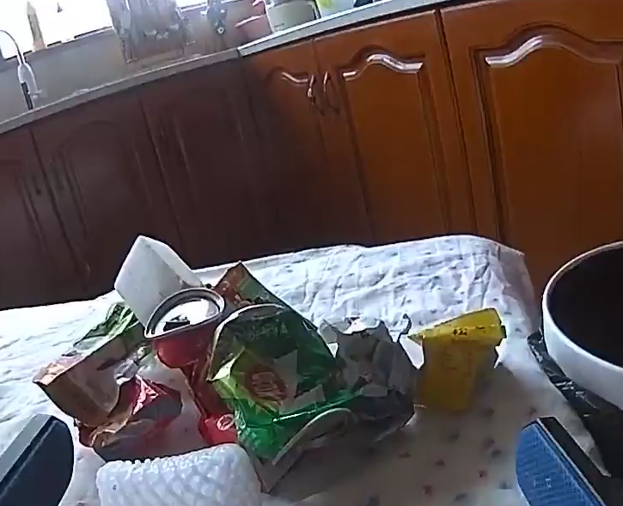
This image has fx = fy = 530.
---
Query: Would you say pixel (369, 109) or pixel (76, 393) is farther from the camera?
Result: Pixel (369, 109)
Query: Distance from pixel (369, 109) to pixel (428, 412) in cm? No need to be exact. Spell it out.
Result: Ninety-five centimetres
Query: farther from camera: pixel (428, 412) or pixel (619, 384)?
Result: Pixel (428, 412)
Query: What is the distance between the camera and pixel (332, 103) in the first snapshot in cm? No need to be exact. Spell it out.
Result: One hundred twenty-five centimetres
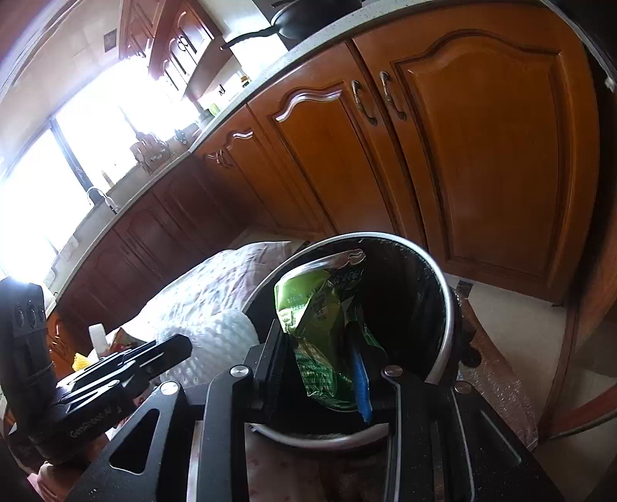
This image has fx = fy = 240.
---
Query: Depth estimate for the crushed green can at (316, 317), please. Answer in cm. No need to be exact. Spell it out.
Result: Eleven centimetres
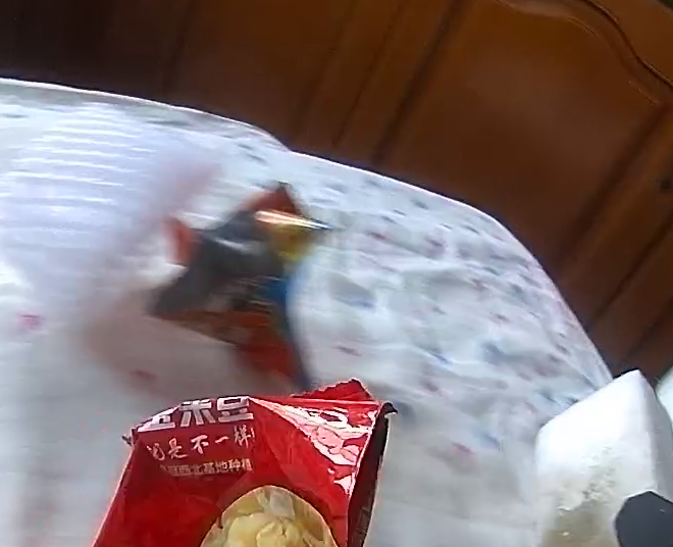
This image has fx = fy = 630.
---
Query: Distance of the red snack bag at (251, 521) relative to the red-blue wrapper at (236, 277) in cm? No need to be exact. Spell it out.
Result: Nine centimetres
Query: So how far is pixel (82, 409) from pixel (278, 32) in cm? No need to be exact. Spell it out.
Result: Eighty-five centimetres
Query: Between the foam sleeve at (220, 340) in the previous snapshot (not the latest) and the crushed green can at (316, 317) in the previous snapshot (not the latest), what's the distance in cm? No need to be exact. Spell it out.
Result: Eight centimetres
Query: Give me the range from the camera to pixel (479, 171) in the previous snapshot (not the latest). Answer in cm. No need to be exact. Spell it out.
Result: Thirty-five centimetres
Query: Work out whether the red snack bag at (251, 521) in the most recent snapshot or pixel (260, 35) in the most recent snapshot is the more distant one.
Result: Pixel (260, 35) in the most recent snapshot
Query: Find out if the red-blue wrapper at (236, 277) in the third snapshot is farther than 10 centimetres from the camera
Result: Yes
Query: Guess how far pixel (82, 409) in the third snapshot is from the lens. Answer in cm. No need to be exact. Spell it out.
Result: Seventeen centimetres
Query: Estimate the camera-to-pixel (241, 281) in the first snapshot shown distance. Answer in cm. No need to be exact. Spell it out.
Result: Thirty-eight centimetres
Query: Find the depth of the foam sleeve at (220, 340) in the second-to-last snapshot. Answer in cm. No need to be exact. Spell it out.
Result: Fifteen centimetres
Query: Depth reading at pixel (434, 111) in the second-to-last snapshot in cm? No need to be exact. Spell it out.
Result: Thirty-two centimetres
